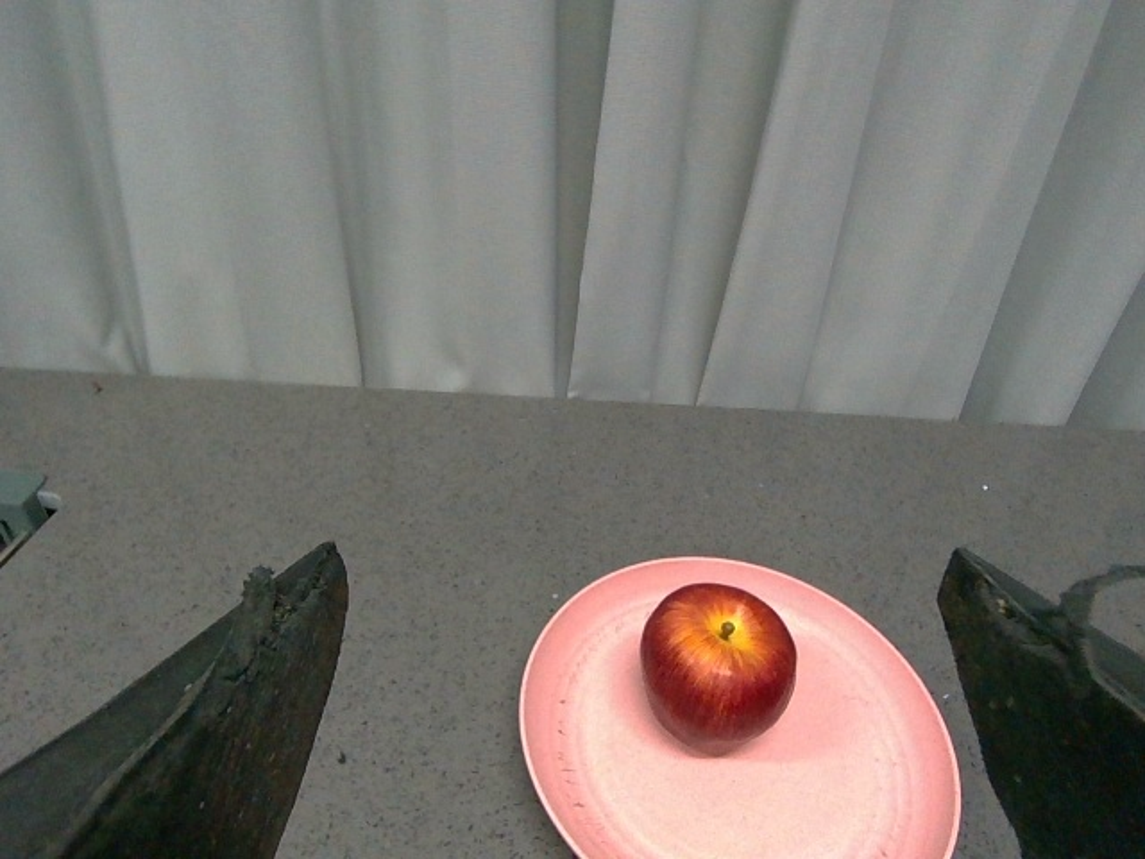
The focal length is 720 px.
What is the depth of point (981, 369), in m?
0.711
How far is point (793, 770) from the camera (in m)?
0.375
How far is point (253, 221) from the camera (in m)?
0.606
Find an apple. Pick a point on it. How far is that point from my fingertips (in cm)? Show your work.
Where the fingertips would meet: pixel (643, 570), depth ≈ 10.2 cm
Apple: pixel (718, 648), depth ≈ 35.6 cm
Ahead = object depth - fingertip depth = 35.6 - 10.2 = 25.4 cm
Right of the fingertips ≈ 6.3 cm
Down from the fingertips ≈ 8.5 cm
Straight-line distance = sqrt(ahead^2 + right^2 + down^2) = sqrt(25.4^2 + 6.3^2 + 8.5^2) = 27.5 cm
